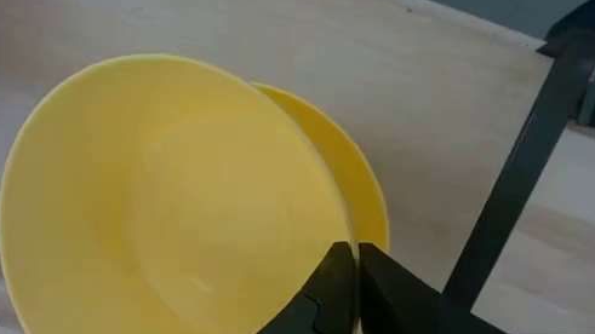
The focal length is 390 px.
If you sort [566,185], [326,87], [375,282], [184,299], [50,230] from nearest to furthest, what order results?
[375,282]
[50,230]
[184,299]
[326,87]
[566,185]

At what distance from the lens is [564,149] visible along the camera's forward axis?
11.60 inches

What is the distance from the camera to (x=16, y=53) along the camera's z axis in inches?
8.66

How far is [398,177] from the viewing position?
181 millimetres

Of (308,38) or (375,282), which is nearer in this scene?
(375,282)

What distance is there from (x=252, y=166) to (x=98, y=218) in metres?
0.065

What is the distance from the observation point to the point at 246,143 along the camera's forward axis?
151mm

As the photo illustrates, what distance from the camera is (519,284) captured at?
30.8 centimetres

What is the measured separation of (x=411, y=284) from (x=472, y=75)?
0.126m

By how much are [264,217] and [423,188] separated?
0.075 meters

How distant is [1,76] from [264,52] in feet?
0.491

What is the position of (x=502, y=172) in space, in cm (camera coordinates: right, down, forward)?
(9.0, 0.2, 16.8)

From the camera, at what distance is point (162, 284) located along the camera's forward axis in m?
0.166

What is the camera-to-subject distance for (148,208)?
163mm

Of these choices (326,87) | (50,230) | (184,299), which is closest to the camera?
(50,230)

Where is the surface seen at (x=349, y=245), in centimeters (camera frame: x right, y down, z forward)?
(1.4, 2.0, 10.1)

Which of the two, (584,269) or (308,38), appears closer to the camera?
(308,38)

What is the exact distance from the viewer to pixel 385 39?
178 mm

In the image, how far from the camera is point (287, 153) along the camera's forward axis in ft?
0.477

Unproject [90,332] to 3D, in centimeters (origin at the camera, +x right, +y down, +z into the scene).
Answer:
(-7.6, 6.1, 14.4)

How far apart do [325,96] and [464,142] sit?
66mm

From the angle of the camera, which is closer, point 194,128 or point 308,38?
point 194,128

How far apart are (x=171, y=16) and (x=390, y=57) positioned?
108 millimetres
